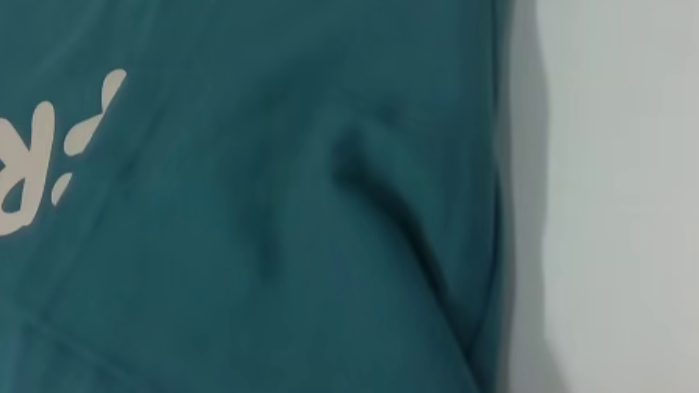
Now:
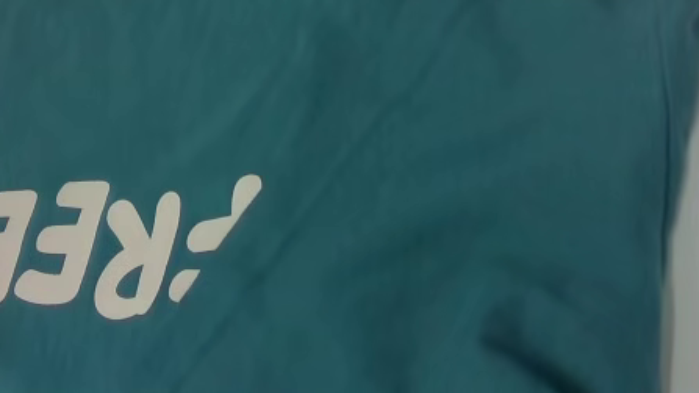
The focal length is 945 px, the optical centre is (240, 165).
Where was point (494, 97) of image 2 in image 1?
out of view
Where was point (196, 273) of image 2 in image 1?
[70, 175]
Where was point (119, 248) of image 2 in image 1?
[1, 166]
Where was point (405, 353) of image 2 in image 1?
[269, 206]
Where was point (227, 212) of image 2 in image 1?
[98, 110]
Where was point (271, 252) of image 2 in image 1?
[140, 139]
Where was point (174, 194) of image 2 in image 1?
[47, 104]
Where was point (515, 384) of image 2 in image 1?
[367, 213]
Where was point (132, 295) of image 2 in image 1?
[16, 208]
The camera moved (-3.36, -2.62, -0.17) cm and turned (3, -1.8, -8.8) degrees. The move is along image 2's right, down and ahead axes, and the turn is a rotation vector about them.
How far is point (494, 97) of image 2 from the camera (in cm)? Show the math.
Match in image 1: out of view, so can't triangulate
Depth ≈ 30.4 cm
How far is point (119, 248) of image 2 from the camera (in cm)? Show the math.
Match in image 1: (1, 166)
Lens distortion: small
With the camera's turn undone = (1, 166) rotated by (-3, 1.8, 8.8) degrees = (31, 181)
Shift in x = 31 − 119 = -88 px
Pixels from centre = 31 − 240 = -209 px
Depth = (focal length × move right − pixels from centre × move ahead) / shift = (945 × (-3.36) − (-209) × (-0.17)) / (-88) = (-3175.2 − 35.53) / (-88) = -3210.73 / (-88) = 36.5 cm
